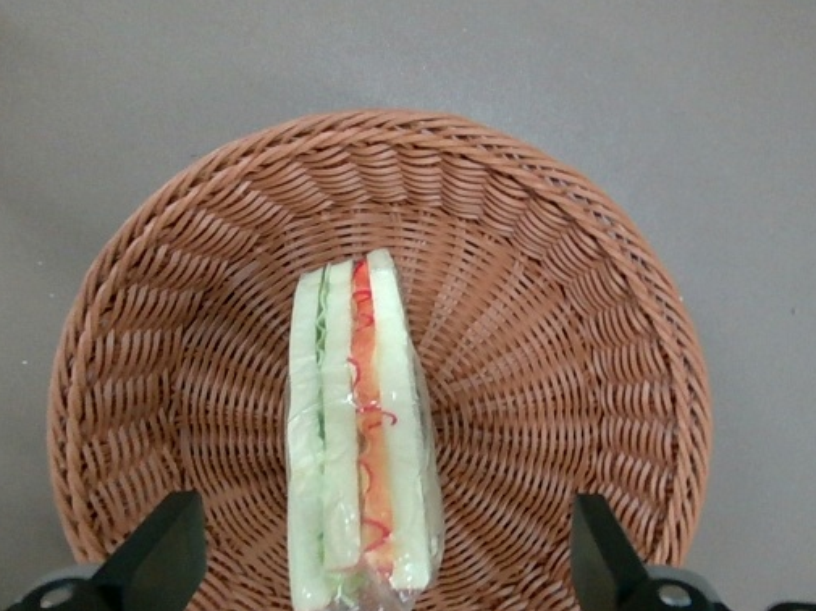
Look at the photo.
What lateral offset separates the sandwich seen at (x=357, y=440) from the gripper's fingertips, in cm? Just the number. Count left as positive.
1.7
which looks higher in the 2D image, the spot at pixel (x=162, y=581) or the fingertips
The fingertips.
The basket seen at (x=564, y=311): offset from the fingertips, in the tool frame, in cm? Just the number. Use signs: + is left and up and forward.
[-7.6, 2.2, 15.8]
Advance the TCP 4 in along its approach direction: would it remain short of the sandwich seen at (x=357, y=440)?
No.
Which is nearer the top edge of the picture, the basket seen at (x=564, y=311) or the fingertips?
The basket seen at (x=564, y=311).
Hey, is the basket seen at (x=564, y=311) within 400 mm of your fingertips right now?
Yes.
